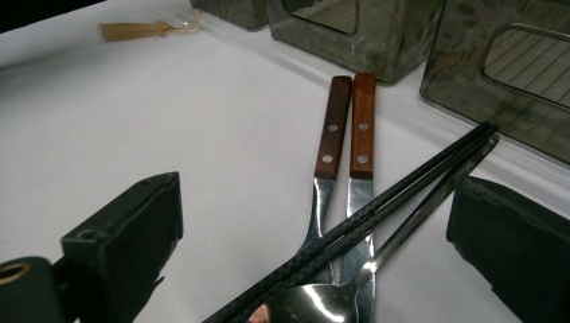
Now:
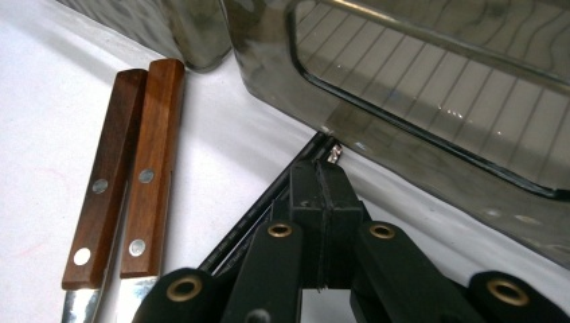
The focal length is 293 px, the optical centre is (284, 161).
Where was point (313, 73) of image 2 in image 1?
[490, 74]
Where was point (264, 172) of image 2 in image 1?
[436, 141]
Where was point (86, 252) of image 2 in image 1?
[330, 157]
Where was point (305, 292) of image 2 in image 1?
hidden
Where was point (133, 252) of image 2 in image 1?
[360, 161]
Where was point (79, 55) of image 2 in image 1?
[297, 69]
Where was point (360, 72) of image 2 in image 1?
[532, 69]
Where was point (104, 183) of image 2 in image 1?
[335, 127]
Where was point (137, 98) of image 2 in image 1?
[349, 90]
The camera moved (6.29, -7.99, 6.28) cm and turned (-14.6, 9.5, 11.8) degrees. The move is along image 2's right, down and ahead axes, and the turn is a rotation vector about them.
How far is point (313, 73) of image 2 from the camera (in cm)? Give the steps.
In image 1: (490, 74)
Lens distortion: small
Corrected for the turn = (490, 74) rotated by (14.6, -9.5, -11.8) degrees = (416, -41)
Disparity in y = -41 - 73 = -114 px
Pixels from centre = -41 - 161 = -202 px
Depth = (focal length * move down - pixels from centre * move ahead) / disparity = (293 * (-7.99) - (-202) * 6.28) / (-114) = (-2341.07 - (-1268.56)) / (-114) = -1072.51 / (-114) = 9.4 cm
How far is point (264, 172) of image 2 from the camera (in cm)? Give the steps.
In image 1: (436, 141)
Lens distortion: small
Corrected for the turn = (436, 141) rotated by (14.6, -9.5, -11.8) degrees = (371, 41)
Disparity in y = 41 - 172 = -131 px
Pixels from centre = 41 - 161 = -120 px
Depth = (focal length * move down - pixels from centre * move ahead) / disparity = (293 * (-7.99) - (-120) * 6.28) / (-131) = (-2341.07 - (-753.6)) / (-131) = -1587.47 / (-131) = 12.1 cm
